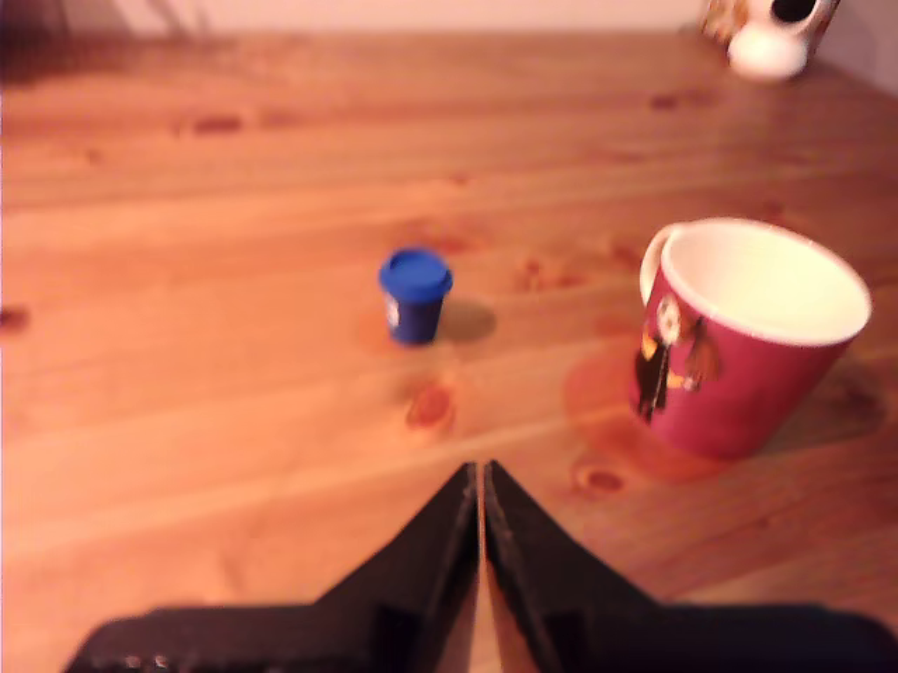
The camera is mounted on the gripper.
What depth does the camera see the blue capsule near <416, 295> at? No need to be exact. Tell me briefly.
Depth: 302 mm.
How much jaw opening does the blue capsule near <416, 295> require? No need to be exact. Tell me briefly.
I'd estimate 29 mm.
Planning a pinch grasp on the cup near <752, 342>: how wide is it? No need to be exact. Tell me briefly.
That'd be about 104 mm.
What is the maximum extent of the blue capsule near <416, 295>? No need to be exact. Tell me briefly.
It comes to about 50 mm.
how far is it the cup near <752, 342> to the blue capsule near <416, 295>
No need to be exact. Tell me briefly.
Somewhere around 146 mm.
